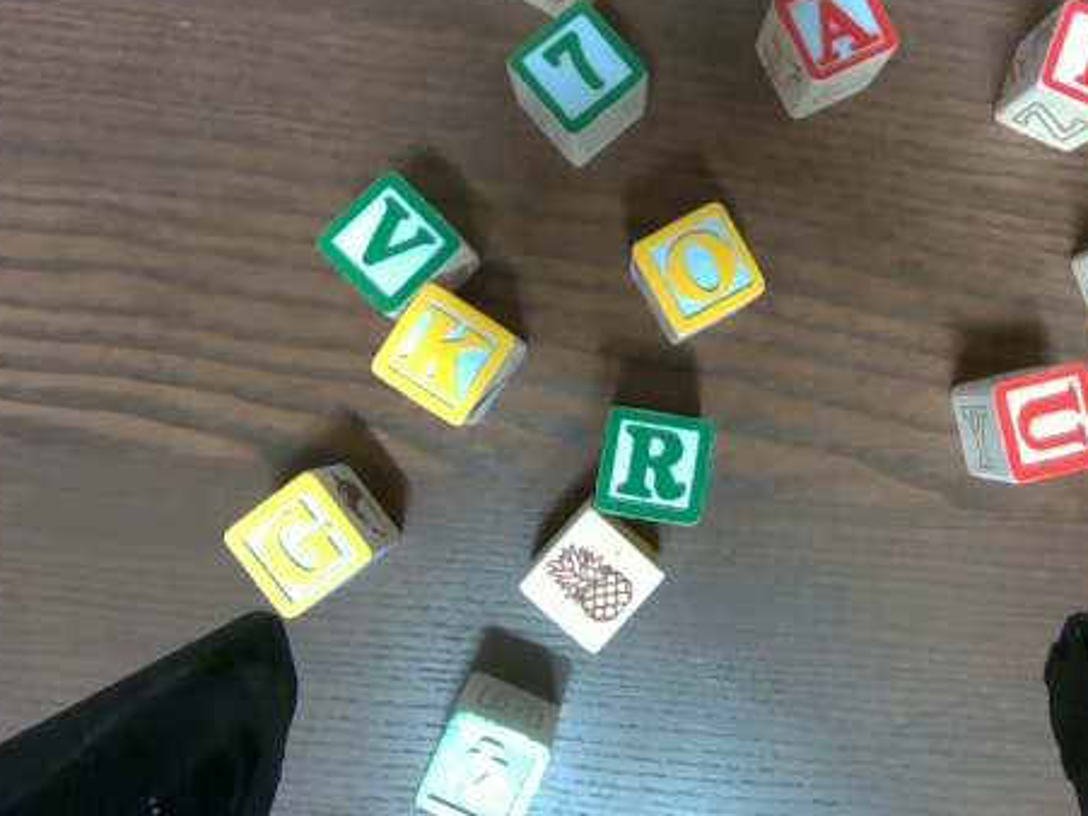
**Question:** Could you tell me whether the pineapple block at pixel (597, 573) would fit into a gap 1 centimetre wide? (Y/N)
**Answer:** N

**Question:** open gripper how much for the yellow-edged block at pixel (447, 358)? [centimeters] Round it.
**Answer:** 3 centimetres, roughly.

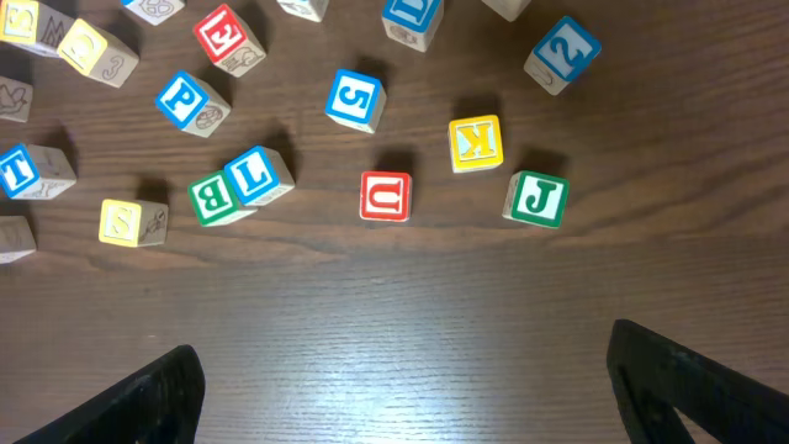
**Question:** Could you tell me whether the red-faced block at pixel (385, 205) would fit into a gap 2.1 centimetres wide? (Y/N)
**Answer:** N

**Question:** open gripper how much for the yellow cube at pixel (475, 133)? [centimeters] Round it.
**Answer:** 3 centimetres, roughly.

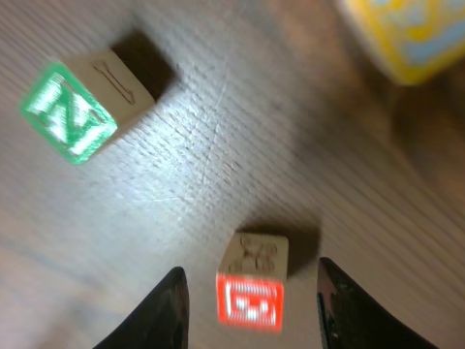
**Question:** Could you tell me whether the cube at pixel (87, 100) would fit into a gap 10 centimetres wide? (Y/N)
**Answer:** Y

